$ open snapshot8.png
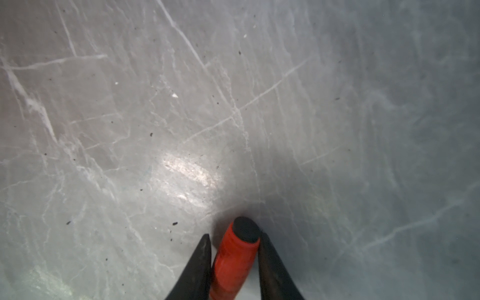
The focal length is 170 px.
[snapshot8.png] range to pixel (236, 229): 83 mm
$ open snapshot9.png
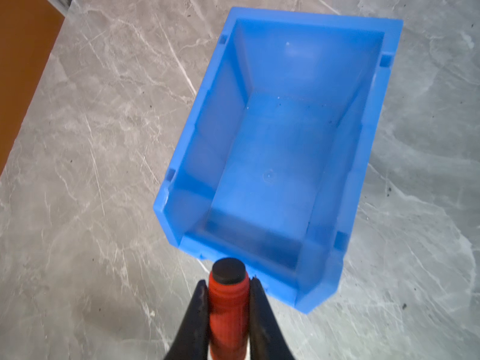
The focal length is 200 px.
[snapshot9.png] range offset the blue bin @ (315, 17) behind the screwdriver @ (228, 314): 111 mm
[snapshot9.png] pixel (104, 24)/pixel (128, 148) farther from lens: pixel (104, 24)
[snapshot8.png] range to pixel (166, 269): 108 mm
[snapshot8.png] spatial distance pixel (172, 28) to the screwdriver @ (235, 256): 112 mm
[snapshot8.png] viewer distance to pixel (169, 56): 91 mm
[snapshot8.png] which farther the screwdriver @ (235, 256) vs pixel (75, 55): pixel (75, 55)
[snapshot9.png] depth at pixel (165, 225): 199 mm
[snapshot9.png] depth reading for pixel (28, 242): 344 mm
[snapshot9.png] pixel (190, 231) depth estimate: 240 mm
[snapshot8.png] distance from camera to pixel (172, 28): 89 mm
